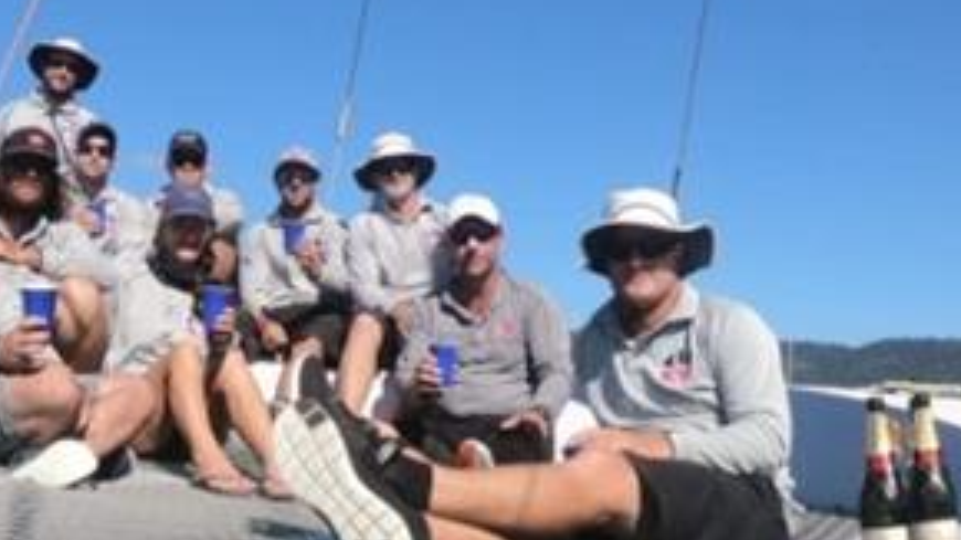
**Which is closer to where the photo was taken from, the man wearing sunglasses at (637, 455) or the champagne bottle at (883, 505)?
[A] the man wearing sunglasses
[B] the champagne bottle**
[B] the champagne bottle

